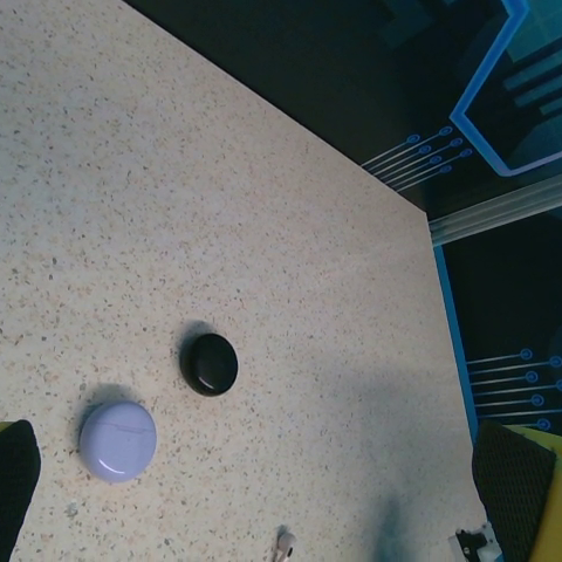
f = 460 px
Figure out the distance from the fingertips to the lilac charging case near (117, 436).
It measures 20.9 centimeters.

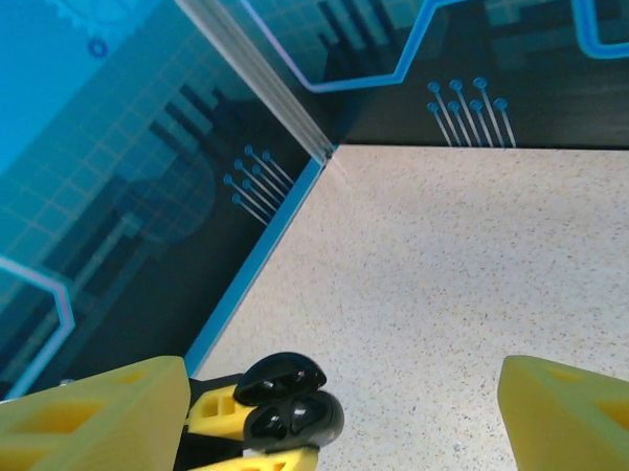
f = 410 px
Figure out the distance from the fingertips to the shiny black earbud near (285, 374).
It measures 11.1 centimeters.

